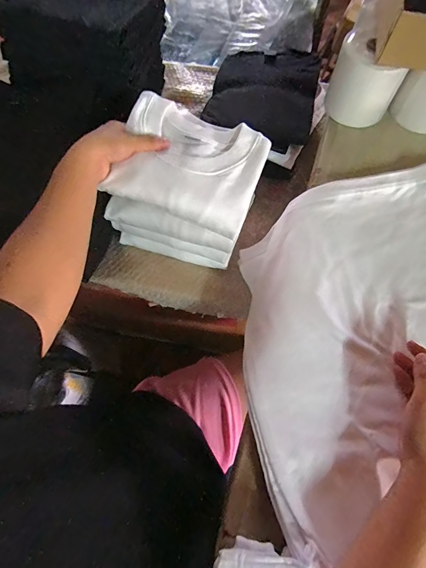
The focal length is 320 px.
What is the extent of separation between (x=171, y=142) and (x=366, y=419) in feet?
1.455

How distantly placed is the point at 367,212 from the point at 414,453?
1.060 feet

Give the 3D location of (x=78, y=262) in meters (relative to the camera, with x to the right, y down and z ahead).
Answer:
(-0.159, -0.025, 0.380)

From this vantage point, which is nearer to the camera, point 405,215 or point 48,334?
point 48,334

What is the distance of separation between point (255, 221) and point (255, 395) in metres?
0.348

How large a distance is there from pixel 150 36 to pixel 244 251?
1.442 ft

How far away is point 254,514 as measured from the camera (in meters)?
0.353

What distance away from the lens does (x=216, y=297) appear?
54.8cm

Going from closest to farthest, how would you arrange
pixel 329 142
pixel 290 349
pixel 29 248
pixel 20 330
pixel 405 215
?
1. pixel 20 330
2. pixel 29 248
3. pixel 290 349
4. pixel 405 215
5. pixel 329 142

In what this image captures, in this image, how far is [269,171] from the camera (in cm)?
64.8

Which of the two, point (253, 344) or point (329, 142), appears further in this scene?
point (329, 142)

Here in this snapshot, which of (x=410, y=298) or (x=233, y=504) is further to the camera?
(x=410, y=298)

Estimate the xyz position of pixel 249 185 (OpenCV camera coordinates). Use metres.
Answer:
(0.052, -0.142, 0.465)

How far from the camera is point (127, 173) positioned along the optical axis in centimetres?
43.5

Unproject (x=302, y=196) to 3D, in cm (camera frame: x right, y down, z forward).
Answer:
(13.8, -13.5, 49.8)

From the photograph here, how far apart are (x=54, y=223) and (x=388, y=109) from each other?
0.583m

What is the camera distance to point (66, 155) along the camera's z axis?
402mm

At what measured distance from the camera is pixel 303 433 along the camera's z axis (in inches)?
14.37

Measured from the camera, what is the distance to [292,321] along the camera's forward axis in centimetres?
41.7

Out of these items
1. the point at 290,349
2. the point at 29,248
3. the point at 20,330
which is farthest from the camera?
the point at 290,349

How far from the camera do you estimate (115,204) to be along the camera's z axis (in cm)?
50.0

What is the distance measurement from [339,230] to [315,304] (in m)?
0.123

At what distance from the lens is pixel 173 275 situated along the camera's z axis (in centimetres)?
56.4
